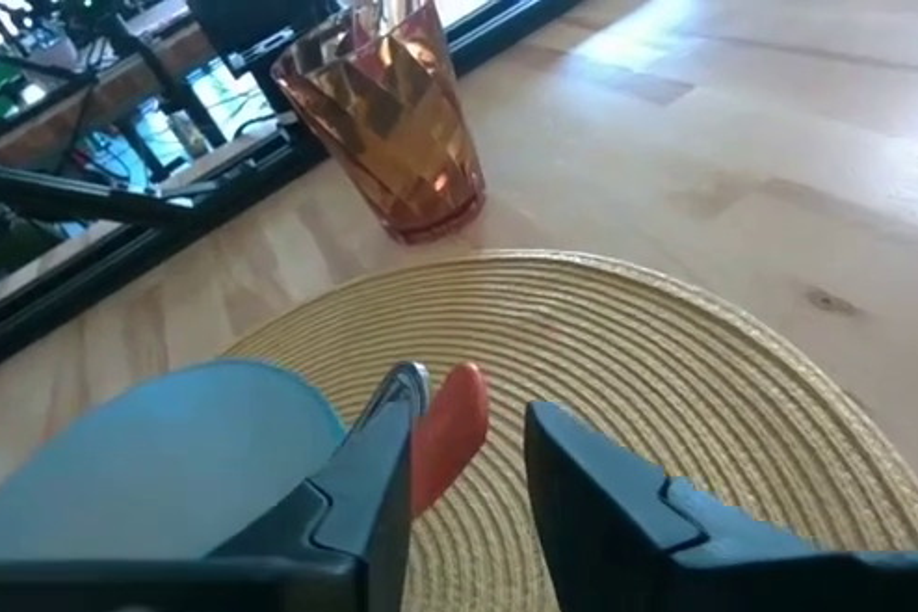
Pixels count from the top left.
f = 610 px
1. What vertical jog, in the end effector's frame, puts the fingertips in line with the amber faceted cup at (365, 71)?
up by 7.0 cm
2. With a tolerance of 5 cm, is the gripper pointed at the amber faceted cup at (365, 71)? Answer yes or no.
no
